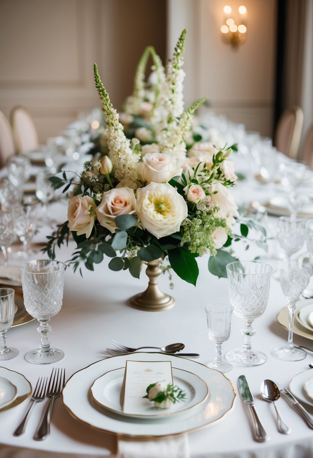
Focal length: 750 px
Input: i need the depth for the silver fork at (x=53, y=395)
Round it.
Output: ~1.3m
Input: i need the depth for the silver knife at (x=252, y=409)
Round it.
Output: ~1.2m
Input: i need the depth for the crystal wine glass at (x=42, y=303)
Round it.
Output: ~1.4m
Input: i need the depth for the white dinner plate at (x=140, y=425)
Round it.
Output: ~1.2m
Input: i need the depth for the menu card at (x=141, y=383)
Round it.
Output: ~1.3m
